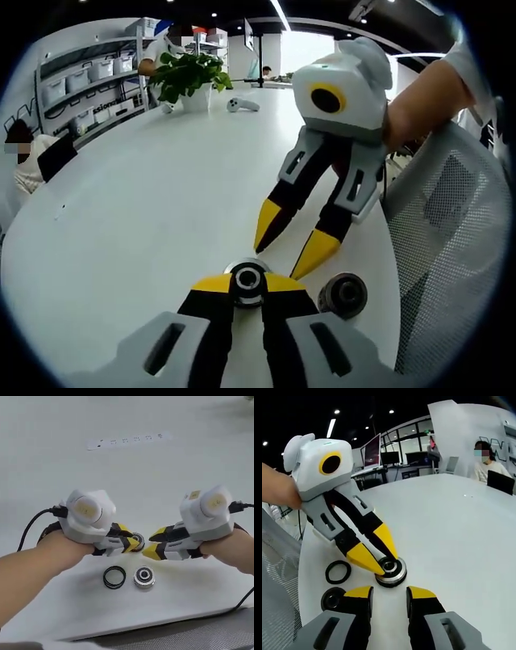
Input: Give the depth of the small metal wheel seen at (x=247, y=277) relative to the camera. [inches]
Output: 5.0 inches
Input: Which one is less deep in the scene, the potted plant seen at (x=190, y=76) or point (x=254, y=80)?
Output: The potted plant seen at (x=190, y=76)
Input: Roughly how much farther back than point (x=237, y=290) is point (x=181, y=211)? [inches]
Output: 3.4 inches
